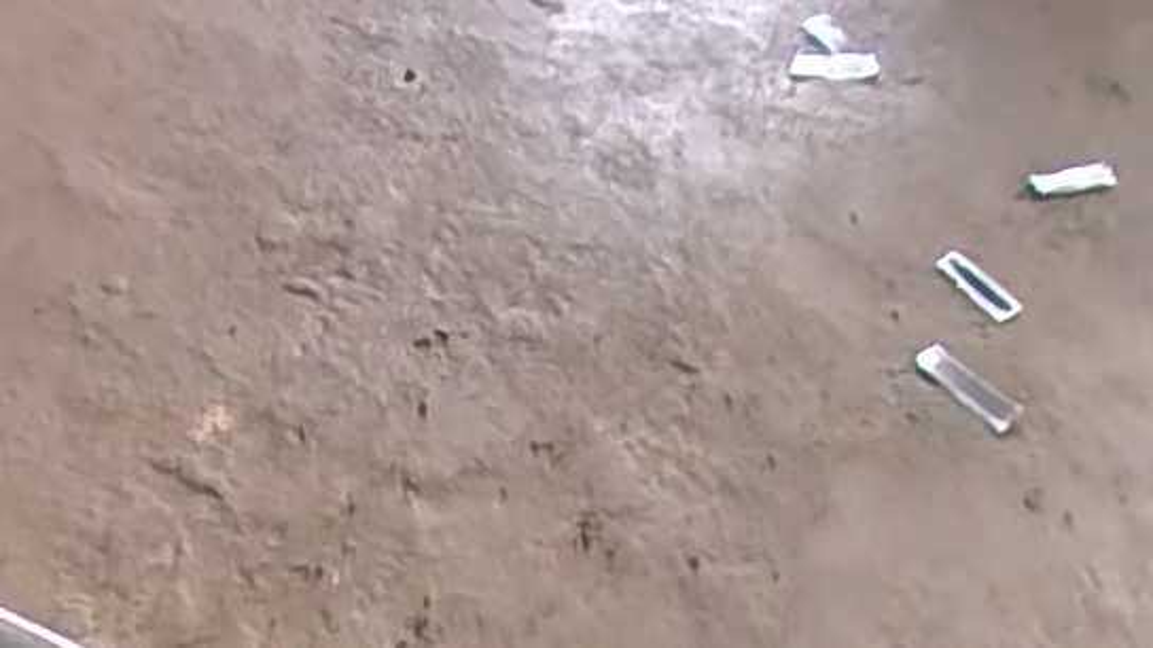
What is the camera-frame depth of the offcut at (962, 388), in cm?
60.3
